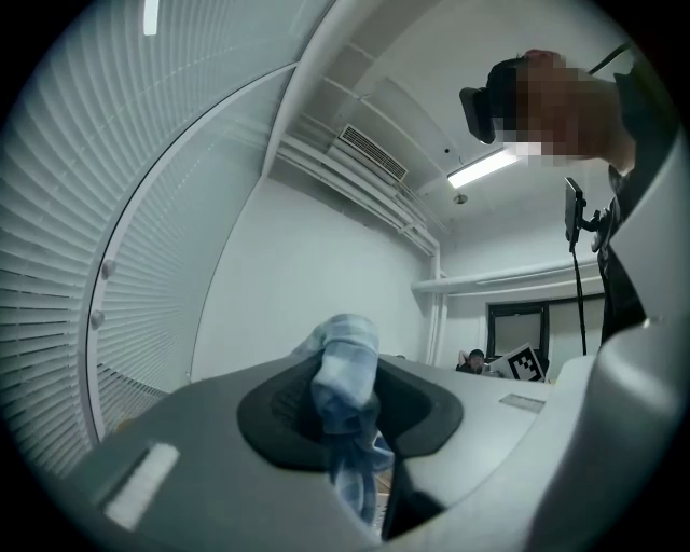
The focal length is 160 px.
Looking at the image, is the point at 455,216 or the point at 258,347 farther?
the point at 455,216

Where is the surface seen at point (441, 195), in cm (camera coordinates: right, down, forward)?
(161.0, -131.6, 235.3)

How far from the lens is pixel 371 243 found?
250.3 centimetres

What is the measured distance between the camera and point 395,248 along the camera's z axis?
281.6 cm

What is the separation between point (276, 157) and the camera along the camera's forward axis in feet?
6.006

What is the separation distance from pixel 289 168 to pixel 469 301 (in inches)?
136.27

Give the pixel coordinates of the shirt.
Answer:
[346, 362]

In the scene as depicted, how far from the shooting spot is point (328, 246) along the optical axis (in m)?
2.056

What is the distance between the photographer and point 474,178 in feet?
4.449

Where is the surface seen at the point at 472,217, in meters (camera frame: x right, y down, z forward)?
(2.403, -1.073, 2.531)

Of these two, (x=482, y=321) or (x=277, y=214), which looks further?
(x=482, y=321)

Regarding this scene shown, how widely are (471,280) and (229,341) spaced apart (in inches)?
118.13

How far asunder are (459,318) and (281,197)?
3.244 meters

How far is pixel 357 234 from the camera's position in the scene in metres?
2.377

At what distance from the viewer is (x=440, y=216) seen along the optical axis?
278.7cm

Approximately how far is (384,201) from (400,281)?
1392mm

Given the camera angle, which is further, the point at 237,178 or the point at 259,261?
the point at 259,261

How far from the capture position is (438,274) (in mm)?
2514
